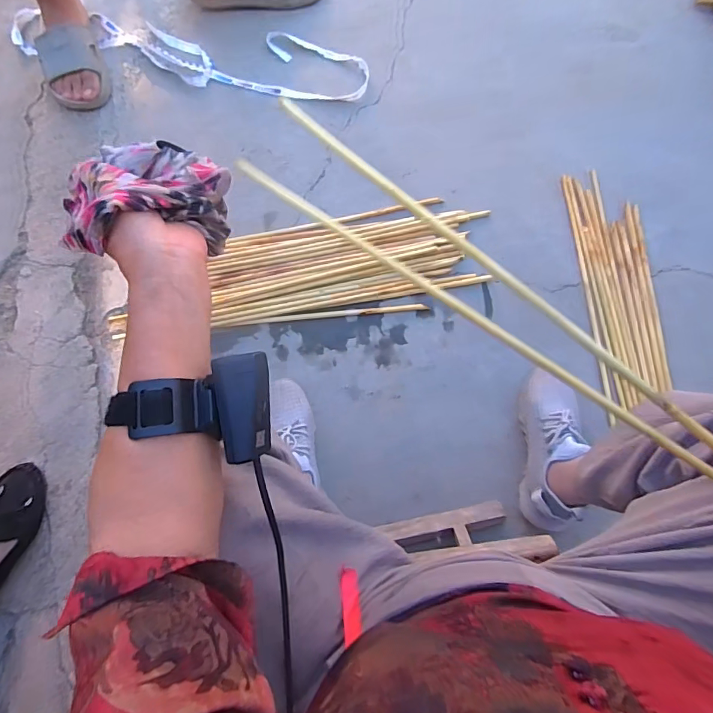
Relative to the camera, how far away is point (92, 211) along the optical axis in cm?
28.3

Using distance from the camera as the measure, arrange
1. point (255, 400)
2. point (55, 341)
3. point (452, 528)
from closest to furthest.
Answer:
point (255, 400) → point (452, 528) → point (55, 341)

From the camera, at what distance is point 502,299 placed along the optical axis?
2.567ft

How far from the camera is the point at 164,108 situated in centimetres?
82.6

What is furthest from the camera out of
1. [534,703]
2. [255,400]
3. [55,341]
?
[55,341]

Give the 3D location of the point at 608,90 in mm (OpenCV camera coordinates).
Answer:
(479, -512, 833)

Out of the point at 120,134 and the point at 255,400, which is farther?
the point at 120,134

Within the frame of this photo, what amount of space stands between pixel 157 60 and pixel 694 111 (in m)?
1.025

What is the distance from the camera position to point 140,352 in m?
0.294

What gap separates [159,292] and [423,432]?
538 mm

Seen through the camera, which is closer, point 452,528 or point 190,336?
point 190,336

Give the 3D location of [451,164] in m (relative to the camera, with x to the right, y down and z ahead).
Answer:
(0.177, -0.362, 0.818)

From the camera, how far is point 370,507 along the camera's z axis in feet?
2.439

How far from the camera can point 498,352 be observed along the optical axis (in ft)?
2.523

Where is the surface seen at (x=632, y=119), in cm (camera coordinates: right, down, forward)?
(52.0, -45.1, 83.0)

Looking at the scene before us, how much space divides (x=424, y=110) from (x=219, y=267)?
489 millimetres

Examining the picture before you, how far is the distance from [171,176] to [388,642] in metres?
0.337

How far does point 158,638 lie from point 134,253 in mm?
222

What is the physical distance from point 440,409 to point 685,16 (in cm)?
90.5

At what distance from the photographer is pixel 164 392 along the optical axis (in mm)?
283

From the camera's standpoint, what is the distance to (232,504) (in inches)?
13.99

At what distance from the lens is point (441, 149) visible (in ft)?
2.696
